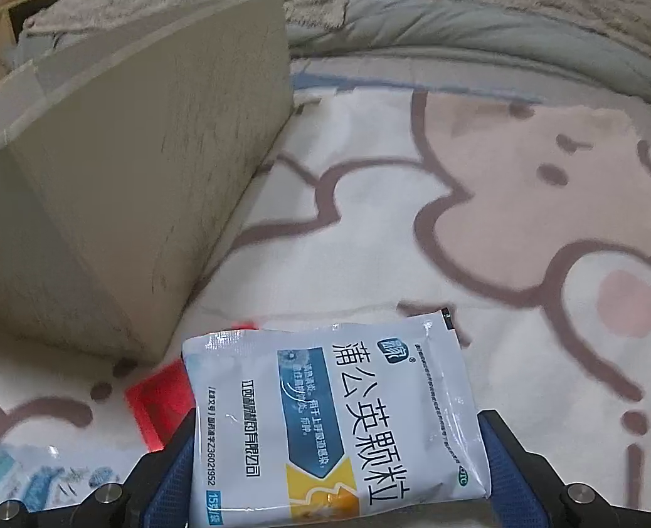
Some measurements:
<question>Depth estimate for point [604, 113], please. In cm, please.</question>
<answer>26.9cm</answer>
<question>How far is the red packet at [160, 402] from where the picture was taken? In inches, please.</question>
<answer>5.5in</answer>
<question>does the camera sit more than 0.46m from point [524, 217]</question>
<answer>no</answer>
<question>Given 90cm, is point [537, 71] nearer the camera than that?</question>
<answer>yes</answer>
